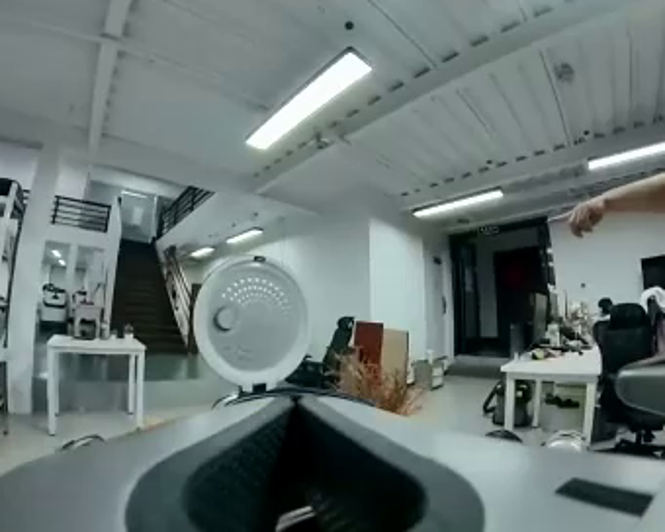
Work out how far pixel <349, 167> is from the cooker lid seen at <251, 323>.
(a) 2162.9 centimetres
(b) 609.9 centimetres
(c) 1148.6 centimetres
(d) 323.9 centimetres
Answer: (d)
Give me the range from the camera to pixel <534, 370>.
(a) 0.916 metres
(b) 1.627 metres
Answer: (b)
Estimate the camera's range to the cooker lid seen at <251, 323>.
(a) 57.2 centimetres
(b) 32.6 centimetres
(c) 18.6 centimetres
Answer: (a)
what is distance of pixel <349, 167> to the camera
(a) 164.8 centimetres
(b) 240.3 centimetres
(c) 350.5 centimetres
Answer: (c)
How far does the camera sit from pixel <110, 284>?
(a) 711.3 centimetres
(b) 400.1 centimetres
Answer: (b)
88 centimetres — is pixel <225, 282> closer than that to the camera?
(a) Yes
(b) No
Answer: (a)
